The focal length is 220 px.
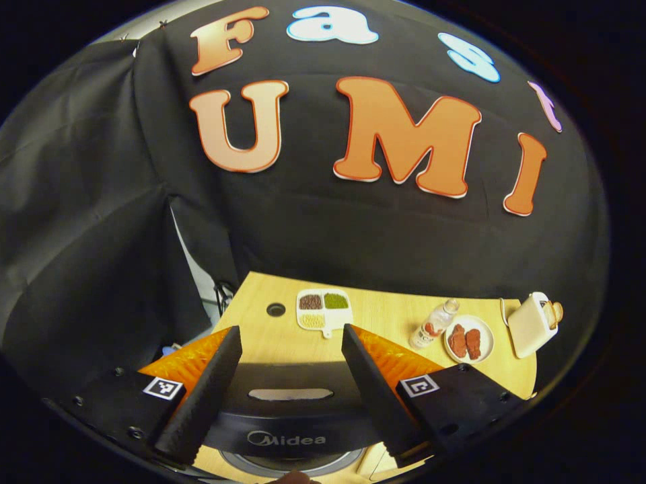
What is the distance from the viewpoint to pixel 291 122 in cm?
49.2

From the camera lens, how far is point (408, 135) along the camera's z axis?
43.8 centimetres

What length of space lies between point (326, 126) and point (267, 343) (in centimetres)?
65.2

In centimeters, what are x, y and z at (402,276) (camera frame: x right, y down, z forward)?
(27.6, 13.2, 70.1)

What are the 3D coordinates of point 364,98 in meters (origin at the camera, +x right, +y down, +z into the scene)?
(0.120, -0.391, 0.407)

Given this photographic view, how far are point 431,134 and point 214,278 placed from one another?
3.984ft

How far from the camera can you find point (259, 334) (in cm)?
50.8

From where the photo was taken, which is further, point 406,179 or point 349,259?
point 349,259

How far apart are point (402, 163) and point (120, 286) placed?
39.55 inches

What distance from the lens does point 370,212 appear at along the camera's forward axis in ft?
1.965

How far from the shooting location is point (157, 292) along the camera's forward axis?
2.411 ft

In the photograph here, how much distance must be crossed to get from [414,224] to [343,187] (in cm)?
23.5

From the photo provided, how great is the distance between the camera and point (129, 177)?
504 millimetres

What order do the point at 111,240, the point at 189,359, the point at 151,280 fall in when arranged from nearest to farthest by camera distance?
the point at 189,359
the point at 111,240
the point at 151,280

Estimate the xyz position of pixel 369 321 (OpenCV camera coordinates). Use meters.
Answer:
(0.142, 0.260, 0.579)

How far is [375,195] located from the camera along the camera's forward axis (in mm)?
567

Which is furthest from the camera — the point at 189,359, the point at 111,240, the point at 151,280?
the point at 151,280

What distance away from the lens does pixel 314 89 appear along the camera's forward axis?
418 mm

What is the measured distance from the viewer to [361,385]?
0.095 metres

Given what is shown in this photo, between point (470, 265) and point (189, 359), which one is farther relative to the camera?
point (470, 265)

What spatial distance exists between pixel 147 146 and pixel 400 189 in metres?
0.940

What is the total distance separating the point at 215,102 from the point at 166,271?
2.759 ft
